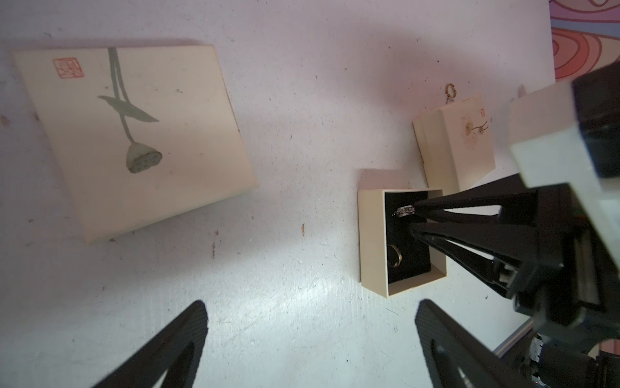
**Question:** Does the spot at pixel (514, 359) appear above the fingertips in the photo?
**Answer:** no

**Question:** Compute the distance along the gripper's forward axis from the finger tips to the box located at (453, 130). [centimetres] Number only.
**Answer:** 16.2

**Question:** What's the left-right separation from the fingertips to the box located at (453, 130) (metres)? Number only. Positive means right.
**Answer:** 0.146

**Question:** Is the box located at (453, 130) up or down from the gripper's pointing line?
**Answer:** up

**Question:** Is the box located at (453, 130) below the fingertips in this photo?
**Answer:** no

